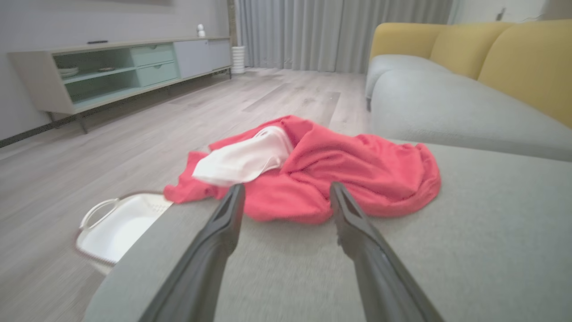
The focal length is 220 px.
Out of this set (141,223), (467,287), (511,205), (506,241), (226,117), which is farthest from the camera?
(226,117)

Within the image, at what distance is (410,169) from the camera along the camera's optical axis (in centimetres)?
30.2

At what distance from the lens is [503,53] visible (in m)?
1.132

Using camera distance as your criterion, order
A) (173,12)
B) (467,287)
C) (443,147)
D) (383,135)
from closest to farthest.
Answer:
1. (467,287)
2. (443,147)
3. (383,135)
4. (173,12)

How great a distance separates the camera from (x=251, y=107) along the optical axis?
1915 mm

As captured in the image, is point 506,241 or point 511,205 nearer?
point 506,241

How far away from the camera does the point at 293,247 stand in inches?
9.26

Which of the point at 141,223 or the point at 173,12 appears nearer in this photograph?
the point at 141,223

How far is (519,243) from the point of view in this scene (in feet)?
0.731

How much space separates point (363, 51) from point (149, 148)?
332.8 cm

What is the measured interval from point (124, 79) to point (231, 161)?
2065 millimetres

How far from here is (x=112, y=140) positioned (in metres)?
1.346

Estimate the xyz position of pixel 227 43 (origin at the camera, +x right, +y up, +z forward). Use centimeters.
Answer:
(-74.5, 162.2, 274.8)

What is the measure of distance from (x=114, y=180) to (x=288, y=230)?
108.7 cm

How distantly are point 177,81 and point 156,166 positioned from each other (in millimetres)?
1352

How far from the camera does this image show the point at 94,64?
5.038 ft

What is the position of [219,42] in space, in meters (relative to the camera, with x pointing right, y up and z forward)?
(-0.794, 1.525, 2.572)

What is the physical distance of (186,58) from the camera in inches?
83.10

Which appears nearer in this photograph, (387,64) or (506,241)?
(506,241)

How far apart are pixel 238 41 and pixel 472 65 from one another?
3.009m

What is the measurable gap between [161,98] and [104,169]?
4.394 feet

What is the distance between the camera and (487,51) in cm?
131.1

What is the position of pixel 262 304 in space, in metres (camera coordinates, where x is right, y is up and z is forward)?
(-0.021, -0.120, 0.193)
